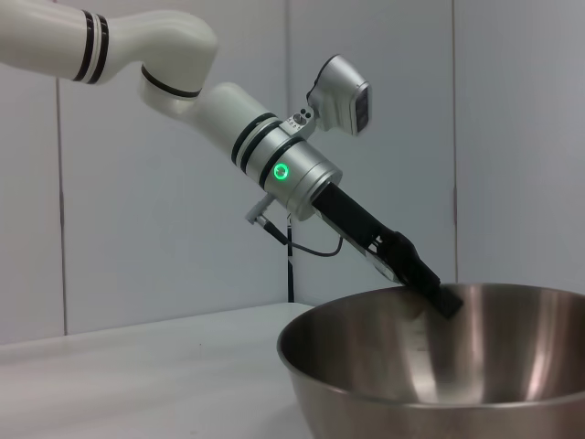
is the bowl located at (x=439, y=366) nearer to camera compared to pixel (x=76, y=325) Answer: yes
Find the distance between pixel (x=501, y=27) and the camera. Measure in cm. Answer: 68.3
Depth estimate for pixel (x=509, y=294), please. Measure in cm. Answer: 44.3
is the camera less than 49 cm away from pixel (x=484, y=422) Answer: yes
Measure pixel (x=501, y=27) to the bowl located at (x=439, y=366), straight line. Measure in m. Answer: 0.443
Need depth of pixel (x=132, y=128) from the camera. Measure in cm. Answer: 89.0
